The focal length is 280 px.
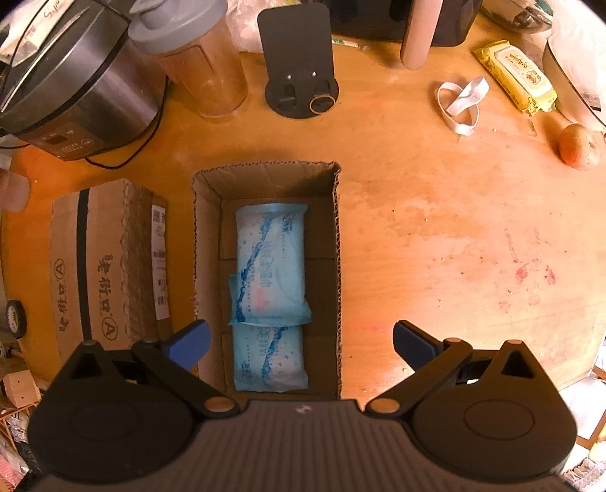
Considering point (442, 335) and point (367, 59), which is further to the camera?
point (367, 59)

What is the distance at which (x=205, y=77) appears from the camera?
225 mm

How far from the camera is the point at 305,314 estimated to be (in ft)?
0.824

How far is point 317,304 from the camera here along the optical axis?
0.285 m

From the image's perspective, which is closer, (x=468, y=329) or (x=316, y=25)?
(x=316, y=25)

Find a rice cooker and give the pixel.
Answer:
[72,87]

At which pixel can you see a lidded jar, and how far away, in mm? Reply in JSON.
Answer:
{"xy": [197, 61], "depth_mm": 197}

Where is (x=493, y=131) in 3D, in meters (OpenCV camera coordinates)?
(0.265, -0.169, 0.293)

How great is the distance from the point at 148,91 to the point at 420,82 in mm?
345

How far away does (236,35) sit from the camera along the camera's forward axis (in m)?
0.284

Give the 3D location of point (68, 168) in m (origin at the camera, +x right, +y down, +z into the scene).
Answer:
(-0.386, -0.142, 0.330)

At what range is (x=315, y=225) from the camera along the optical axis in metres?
0.291

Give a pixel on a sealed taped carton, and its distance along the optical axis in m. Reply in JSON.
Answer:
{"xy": [95, 265], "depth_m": 0.220}

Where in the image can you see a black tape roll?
(15,318)

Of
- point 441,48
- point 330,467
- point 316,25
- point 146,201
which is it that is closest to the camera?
point 330,467

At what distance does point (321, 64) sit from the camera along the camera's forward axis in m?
0.232

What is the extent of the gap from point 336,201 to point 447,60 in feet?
1.083

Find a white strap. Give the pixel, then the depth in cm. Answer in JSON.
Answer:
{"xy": [460, 102], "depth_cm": 27.3}

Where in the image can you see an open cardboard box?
(333, 242)

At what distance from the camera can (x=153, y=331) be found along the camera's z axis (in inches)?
10.07

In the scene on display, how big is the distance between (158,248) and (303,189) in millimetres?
173

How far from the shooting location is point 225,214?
29.8 centimetres

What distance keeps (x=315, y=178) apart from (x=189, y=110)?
218 mm
